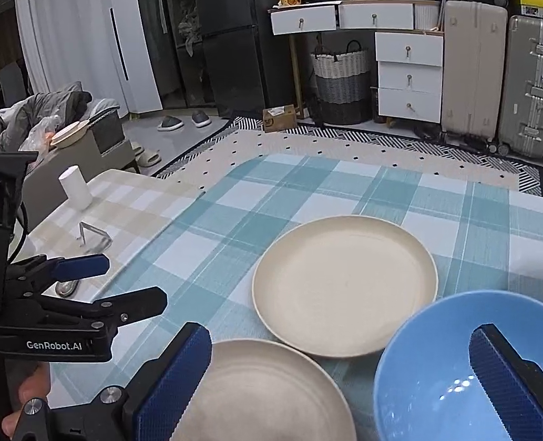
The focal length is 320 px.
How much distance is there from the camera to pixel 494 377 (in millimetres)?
73

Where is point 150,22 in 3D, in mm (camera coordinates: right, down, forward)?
(-1280, -1887, 2534)

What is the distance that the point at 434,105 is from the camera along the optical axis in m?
1.57

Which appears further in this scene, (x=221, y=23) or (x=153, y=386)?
(x=221, y=23)

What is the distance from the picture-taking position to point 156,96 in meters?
3.10

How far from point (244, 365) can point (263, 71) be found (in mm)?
2118

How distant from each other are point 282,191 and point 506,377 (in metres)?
0.52

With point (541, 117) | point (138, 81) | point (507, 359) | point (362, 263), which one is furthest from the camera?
point (138, 81)

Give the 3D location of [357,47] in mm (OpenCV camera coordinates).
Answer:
(530, -1206, 1929)

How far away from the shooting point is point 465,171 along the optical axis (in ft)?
4.46

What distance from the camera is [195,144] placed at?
7.386 ft

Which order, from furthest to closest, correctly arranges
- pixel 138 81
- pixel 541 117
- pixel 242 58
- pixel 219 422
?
pixel 138 81, pixel 242 58, pixel 541 117, pixel 219 422

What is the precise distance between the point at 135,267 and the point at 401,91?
5.619 ft

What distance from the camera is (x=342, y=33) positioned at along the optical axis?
192.8cm

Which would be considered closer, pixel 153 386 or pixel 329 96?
pixel 153 386

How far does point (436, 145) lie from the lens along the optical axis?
1.60 m

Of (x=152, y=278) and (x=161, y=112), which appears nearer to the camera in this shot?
(x=152, y=278)

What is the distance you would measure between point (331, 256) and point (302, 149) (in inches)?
58.46

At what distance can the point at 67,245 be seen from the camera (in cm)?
80.3

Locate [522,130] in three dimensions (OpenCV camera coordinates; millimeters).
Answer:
(1294, -511, 1270)

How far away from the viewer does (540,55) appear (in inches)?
38.94

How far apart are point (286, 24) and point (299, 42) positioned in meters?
0.30

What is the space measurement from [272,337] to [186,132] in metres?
2.47
